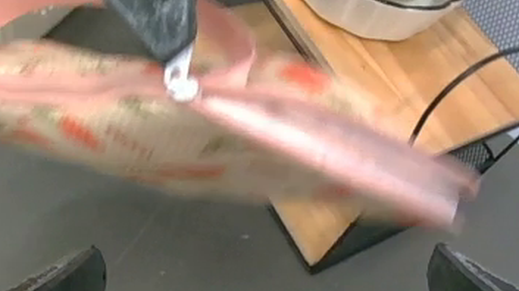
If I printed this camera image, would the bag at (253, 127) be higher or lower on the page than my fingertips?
Higher.

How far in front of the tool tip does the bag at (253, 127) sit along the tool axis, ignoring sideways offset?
Approximately 4.4 centimeters.

